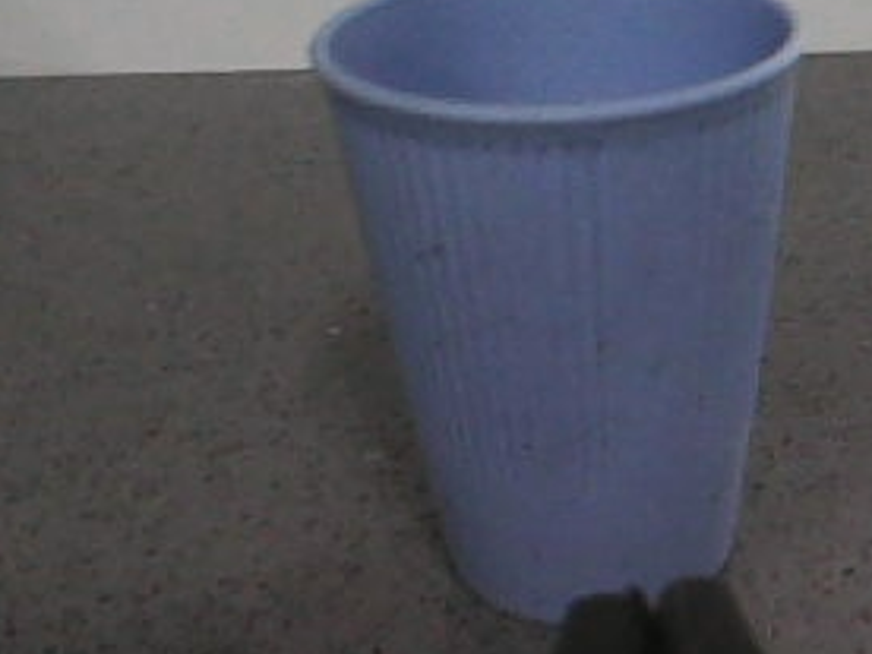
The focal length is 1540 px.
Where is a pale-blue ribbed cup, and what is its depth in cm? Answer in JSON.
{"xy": [560, 279], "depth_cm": 23.7}
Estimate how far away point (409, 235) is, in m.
0.243
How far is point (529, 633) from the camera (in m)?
0.282
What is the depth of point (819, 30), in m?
0.553
